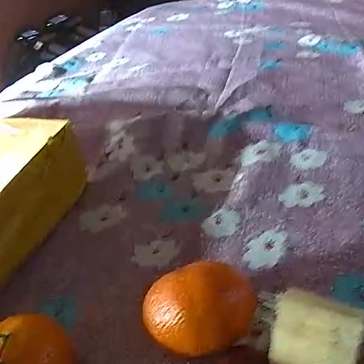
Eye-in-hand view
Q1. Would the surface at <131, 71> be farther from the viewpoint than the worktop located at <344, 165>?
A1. Yes.

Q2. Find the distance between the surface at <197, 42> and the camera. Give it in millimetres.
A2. Somewhere near 418 millimetres.

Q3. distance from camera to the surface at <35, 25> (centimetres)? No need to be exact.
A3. The surface at <35, 25> sits about 133 centimetres away.

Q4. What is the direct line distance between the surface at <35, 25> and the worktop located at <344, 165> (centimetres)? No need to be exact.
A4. That's roughly 139 centimetres.

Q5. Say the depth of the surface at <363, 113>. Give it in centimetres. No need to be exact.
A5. The surface at <363, 113> sits about 24 centimetres away.

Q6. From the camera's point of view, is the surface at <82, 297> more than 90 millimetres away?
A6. Yes.

